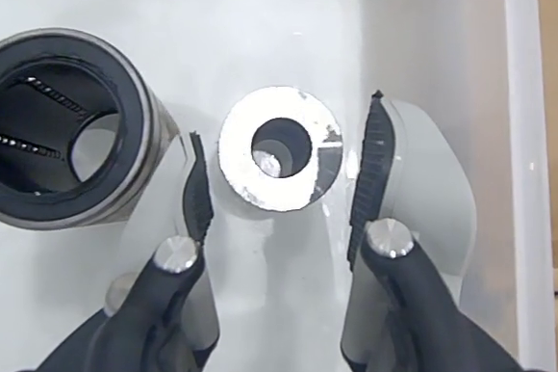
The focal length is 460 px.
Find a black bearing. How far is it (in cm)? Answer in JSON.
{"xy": [36, 100], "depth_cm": 13.5}
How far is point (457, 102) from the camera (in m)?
0.13
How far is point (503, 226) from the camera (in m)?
0.10
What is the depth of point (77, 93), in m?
0.14
